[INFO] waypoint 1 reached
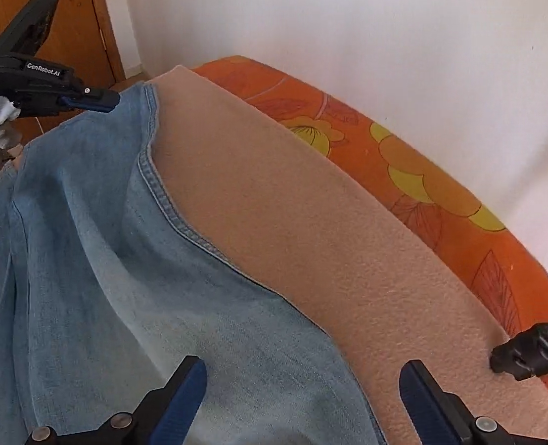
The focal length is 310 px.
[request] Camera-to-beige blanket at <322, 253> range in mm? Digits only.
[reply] 192
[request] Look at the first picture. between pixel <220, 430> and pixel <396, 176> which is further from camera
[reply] pixel <396, 176>
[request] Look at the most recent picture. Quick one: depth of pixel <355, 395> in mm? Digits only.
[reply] 127
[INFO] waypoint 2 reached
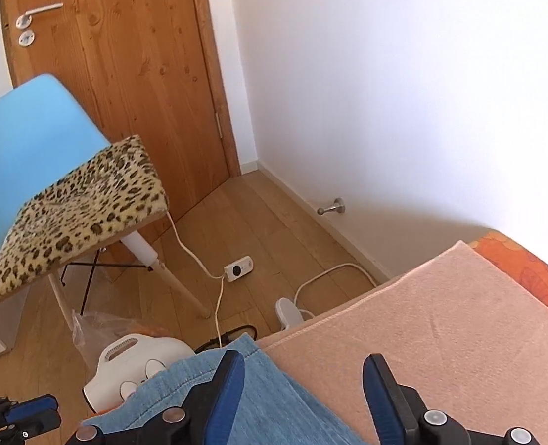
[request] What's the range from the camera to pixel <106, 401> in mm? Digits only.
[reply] 373
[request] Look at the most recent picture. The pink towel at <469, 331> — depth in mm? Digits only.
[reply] 241
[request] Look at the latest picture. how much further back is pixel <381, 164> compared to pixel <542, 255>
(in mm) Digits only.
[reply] 306
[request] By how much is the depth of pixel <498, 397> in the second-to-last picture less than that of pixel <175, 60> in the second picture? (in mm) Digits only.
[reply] 890
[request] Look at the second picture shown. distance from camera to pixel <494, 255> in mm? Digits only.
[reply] 332
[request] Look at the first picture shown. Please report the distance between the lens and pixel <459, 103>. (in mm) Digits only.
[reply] 178
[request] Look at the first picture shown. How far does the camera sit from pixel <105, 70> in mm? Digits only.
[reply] 1255
